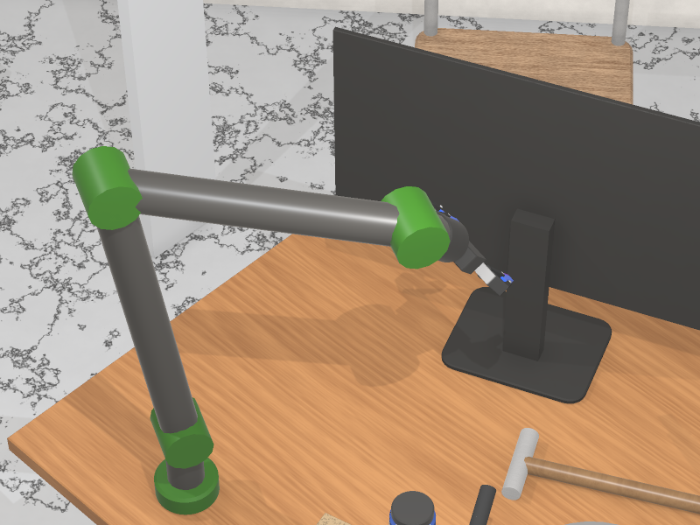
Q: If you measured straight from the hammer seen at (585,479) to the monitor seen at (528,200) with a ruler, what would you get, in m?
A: Around 0.39 m.
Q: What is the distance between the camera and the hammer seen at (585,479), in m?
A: 3.00 m from the camera.
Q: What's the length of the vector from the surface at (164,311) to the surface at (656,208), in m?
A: Straight line: 0.68 m.
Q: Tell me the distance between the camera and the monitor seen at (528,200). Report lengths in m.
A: 2.99 m.
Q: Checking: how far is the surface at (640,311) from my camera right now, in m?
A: 3.05 m, roughly.
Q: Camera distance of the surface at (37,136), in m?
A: The surface at (37,136) sits about 4.90 m away.
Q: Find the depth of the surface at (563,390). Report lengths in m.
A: It's about 3.13 m away.
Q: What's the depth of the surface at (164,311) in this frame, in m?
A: 2.73 m or so.
